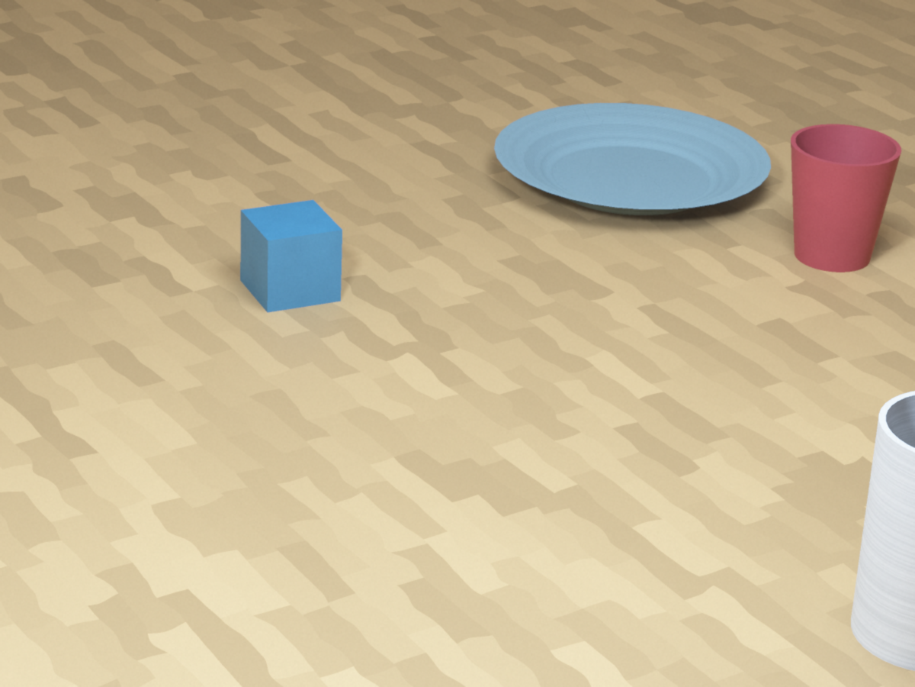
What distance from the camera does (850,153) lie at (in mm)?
1544

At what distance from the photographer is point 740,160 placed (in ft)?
5.394

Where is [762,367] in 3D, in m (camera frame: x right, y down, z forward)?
(0.175, 0.014, 1.405)

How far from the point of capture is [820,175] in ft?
4.895

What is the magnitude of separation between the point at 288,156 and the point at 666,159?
256 millimetres

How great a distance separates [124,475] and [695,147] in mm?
566

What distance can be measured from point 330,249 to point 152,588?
12.89 inches

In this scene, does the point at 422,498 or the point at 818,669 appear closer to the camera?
the point at 818,669

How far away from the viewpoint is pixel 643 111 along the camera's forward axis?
67.17 inches

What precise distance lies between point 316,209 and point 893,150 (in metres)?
0.360

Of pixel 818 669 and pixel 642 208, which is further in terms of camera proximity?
pixel 642 208

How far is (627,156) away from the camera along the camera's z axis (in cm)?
166.9

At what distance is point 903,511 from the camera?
110.8cm

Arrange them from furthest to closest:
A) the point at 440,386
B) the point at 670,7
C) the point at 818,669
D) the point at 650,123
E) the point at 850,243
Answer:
the point at 670,7 → the point at 650,123 → the point at 850,243 → the point at 440,386 → the point at 818,669

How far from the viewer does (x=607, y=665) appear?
3.706 ft

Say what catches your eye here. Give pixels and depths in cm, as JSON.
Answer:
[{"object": "cup", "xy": [839, 193], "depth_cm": 149.4}]

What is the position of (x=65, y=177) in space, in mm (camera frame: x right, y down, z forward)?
(-256, -108, 1605)

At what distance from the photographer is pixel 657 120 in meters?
1.699
